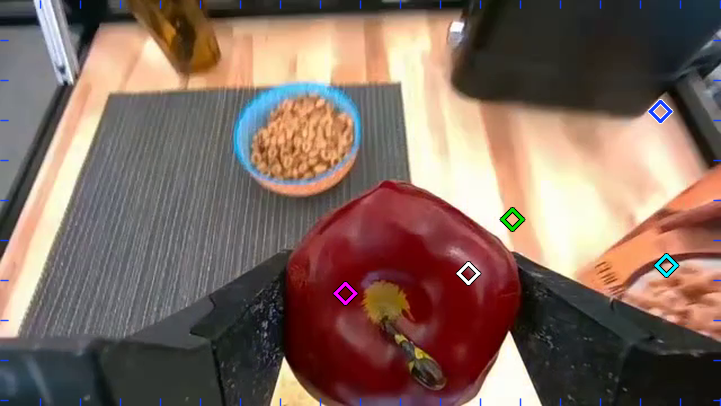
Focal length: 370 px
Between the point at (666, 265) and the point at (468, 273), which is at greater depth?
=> The point at (666, 265)
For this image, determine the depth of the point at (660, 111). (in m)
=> About 0.438 meters
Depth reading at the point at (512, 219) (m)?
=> About 0.375 meters
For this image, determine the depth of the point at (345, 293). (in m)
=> About 0.085 meters
